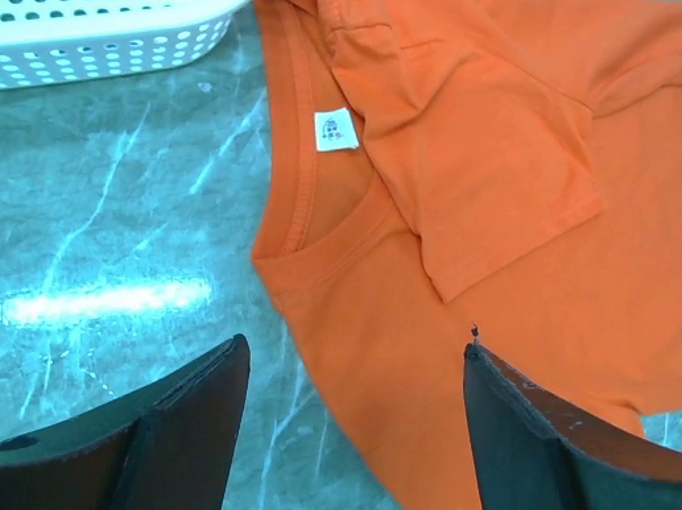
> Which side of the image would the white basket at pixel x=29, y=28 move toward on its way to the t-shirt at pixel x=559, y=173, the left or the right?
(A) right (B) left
(A)
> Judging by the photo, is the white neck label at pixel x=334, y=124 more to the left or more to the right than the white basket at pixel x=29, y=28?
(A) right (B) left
(A)
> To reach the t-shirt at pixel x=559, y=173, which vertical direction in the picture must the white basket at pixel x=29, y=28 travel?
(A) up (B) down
(B)
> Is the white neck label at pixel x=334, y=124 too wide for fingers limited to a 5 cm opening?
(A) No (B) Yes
(A)
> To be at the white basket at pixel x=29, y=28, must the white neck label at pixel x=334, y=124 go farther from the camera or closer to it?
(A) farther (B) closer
(B)
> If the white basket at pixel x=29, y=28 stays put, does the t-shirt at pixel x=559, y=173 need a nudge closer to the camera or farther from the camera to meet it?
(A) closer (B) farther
(A)
